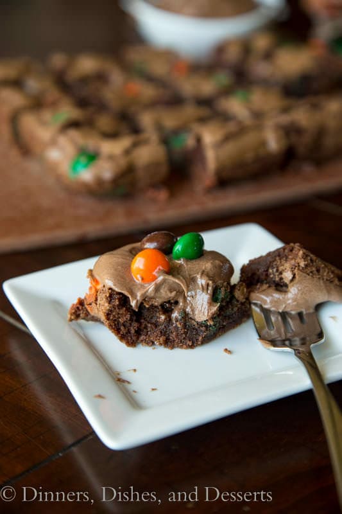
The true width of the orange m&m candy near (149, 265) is 1.3cm.
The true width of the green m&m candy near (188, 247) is 1.3cm.
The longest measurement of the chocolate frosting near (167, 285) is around 4.9cm.
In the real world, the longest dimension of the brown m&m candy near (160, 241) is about 1.3cm.
